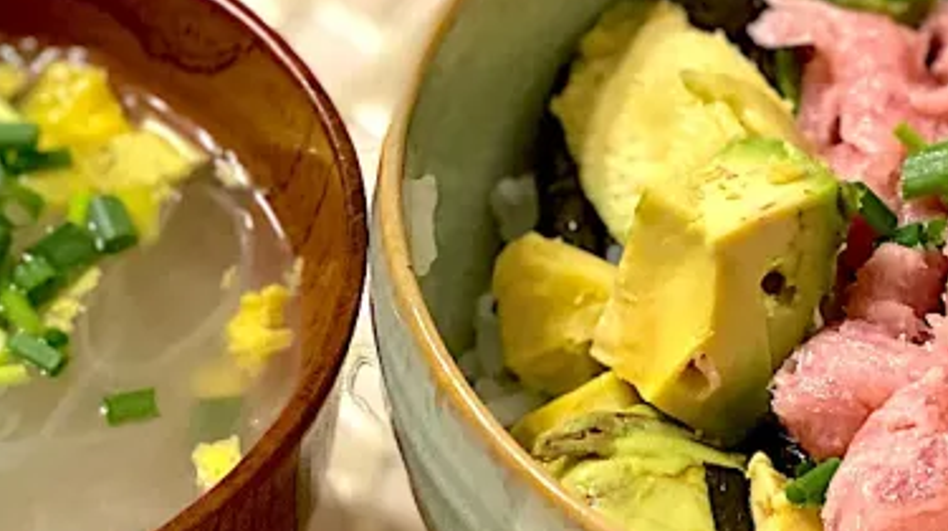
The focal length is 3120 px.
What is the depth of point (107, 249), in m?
0.392
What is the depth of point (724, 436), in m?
0.359
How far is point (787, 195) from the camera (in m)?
0.345
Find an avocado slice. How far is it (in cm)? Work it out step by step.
Pixel: (724, 284)
Opposite edges: (661, 408), (792, 145)
Span in pixels = √((792 − 661)² + (408 − 145)²) = 294 px
Physical span ≈ 3.3 cm
Depth = focal length × physical span / span in pixels = 3120 × 3.3 / 294 = 35.0 cm
